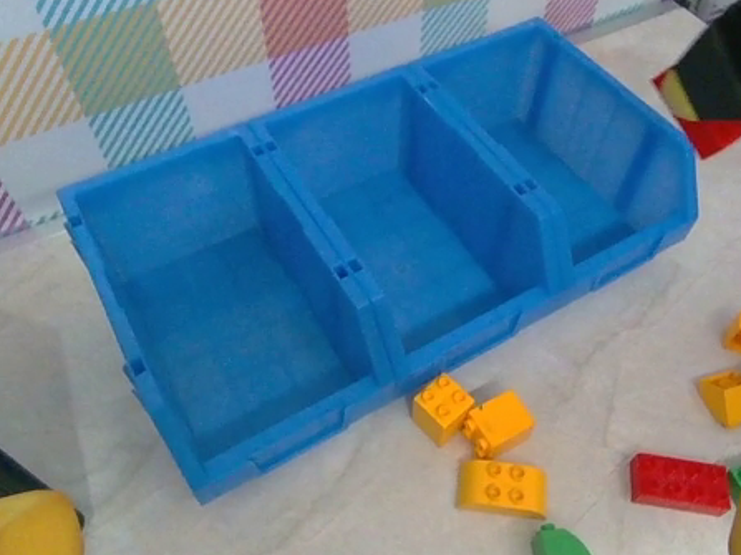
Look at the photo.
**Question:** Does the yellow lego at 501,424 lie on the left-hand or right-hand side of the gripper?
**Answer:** right

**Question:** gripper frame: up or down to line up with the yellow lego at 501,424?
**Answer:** down

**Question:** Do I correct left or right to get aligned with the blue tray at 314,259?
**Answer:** left

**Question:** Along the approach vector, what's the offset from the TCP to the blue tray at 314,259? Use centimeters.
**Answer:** 36.4 cm

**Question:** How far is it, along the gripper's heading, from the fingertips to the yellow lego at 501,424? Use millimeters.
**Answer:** 306 mm

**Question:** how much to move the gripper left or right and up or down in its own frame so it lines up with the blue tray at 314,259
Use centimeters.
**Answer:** left by 6.1 cm, then down by 12.2 cm

